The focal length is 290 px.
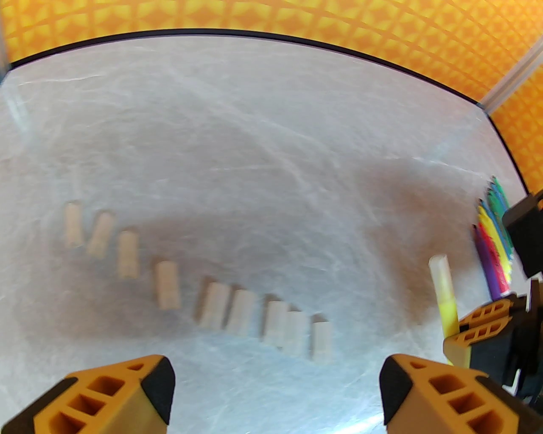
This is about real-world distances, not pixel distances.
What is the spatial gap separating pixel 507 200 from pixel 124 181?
60.6 centimetres

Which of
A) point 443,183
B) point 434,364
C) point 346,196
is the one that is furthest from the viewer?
point 443,183

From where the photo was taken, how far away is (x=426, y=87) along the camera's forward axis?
47.7 cm

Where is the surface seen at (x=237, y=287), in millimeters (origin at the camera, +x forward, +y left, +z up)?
(226, 26, -48)

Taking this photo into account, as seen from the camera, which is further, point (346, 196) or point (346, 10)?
point (346, 10)

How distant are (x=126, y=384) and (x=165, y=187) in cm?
20.2

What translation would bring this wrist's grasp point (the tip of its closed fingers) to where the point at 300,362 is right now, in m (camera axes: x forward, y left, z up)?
(0.123, -0.030, -0.064)

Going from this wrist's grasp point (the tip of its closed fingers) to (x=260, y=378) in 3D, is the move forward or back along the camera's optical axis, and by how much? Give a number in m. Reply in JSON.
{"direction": "forward", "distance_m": 0.110}

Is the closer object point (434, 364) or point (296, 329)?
point (434, 364)

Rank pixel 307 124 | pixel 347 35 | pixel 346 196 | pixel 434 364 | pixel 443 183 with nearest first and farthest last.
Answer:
pixel 434 364 → pixel 346 196 → pixel 307 124 → pixel 443 183 → pixel 347 35

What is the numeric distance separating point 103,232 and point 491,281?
47.2cm

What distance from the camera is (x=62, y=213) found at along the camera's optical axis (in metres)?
0.20

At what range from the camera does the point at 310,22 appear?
39.2 cm

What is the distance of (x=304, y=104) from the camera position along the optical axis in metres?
0.33

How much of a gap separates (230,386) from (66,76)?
1.383 ft

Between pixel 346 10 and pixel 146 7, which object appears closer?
pixel 146 7

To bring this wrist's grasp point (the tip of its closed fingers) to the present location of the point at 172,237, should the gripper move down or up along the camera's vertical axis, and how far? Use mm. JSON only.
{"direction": "up", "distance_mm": 38}

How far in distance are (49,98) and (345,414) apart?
485 mm

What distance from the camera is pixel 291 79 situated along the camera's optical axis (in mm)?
349

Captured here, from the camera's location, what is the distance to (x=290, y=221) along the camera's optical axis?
0.860 ft

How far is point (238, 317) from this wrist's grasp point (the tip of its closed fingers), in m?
0.13

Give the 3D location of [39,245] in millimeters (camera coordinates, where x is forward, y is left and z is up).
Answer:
(187, 207, -15)

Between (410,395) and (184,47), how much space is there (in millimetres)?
437

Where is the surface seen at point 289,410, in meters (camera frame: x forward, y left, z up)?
(0.195, -0.016, -0.148)

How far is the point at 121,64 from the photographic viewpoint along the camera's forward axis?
0.955ft

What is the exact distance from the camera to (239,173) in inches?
10.55

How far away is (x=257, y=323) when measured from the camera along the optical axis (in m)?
0.22
